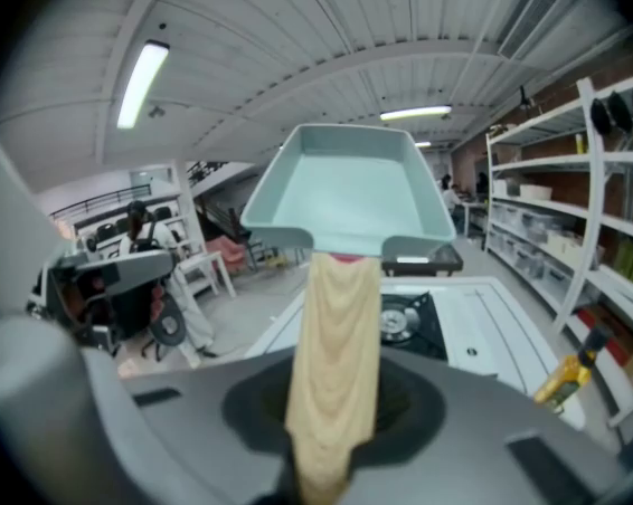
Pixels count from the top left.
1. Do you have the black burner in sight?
yes
